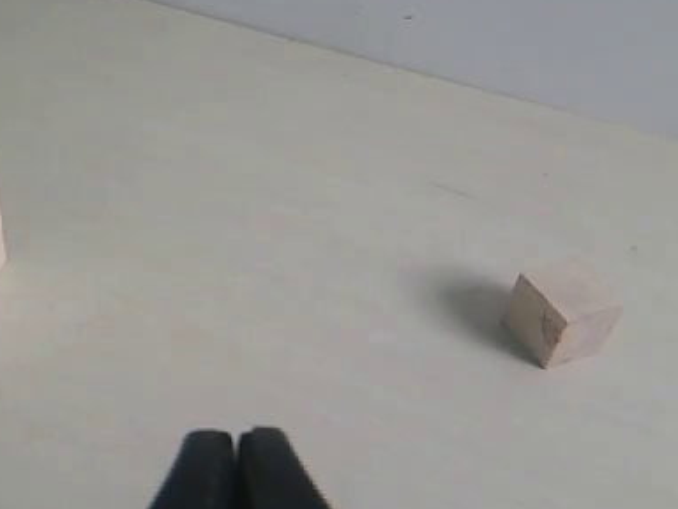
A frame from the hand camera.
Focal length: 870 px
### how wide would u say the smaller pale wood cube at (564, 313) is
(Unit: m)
about 0.054 m

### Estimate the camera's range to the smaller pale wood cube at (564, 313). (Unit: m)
about 0.461 m

